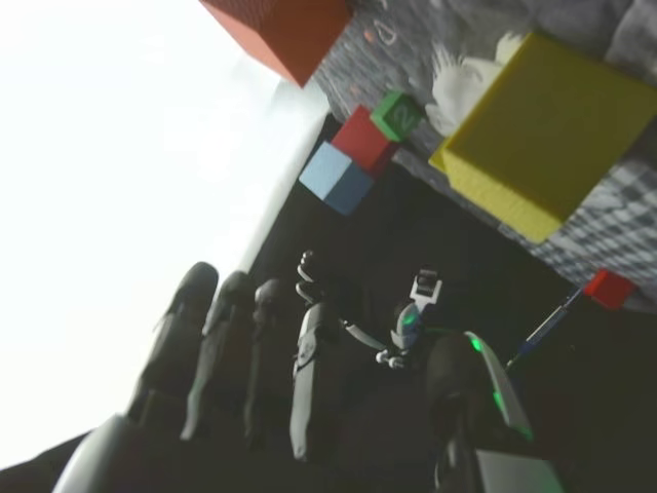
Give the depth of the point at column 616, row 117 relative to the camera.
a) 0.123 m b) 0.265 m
a
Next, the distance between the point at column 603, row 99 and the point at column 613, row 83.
0.005 m
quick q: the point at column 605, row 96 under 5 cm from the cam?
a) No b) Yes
a
